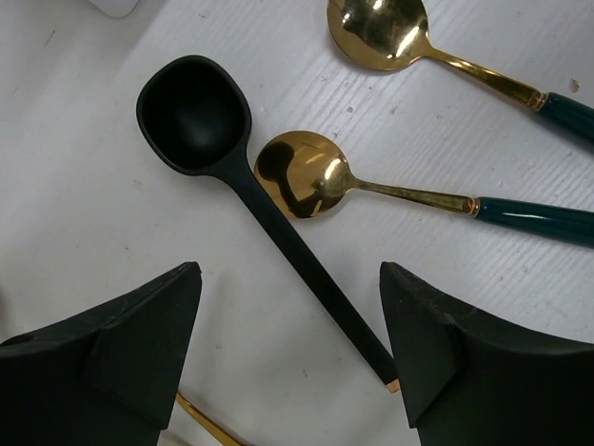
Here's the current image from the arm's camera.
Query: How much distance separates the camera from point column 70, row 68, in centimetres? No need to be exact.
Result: 19
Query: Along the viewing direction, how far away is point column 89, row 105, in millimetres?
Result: 190
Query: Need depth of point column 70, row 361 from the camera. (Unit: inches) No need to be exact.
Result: 3
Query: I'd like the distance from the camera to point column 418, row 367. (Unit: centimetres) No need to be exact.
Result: 10
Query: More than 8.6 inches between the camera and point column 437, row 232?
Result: nope
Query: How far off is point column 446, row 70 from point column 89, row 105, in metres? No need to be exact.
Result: 0.17
